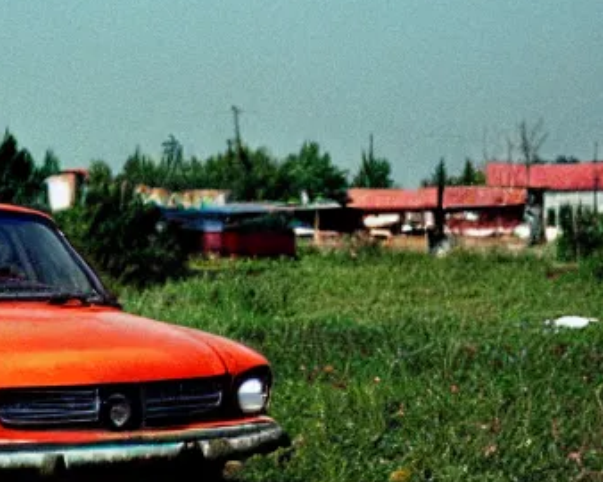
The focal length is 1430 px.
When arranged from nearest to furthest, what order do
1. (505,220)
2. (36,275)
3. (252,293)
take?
(36,275) → (252,293) → (505,220)

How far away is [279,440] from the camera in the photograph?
22.8 ft

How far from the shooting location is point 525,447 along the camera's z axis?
936cm

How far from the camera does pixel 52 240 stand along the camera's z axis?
8.20 metres

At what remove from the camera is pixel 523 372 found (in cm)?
1200

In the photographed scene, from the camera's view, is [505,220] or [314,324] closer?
[314,324]

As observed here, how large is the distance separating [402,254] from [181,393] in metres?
29.9

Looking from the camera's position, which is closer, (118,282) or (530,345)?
(530,345)

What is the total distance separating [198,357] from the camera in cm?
683

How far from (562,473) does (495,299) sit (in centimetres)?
1467

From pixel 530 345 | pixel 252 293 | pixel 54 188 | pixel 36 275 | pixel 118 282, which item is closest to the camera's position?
pixel 36 275

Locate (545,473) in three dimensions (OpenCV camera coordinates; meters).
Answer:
(1.49, 1.43, 8.88)

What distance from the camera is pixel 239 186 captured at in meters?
77.9

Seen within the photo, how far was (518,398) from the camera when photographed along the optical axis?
35.5ft

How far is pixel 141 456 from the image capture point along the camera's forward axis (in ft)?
21.0

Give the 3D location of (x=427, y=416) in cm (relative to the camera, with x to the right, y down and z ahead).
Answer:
(90, 125, 1032)

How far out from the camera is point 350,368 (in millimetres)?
12891

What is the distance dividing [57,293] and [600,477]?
3.46m

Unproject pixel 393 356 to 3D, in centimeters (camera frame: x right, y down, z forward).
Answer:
(84, 105, 1317)

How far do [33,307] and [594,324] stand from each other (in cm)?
960

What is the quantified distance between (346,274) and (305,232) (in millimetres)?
37352

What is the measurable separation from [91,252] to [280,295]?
226 inches

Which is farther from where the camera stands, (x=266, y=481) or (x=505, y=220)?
(x=505, y=220)
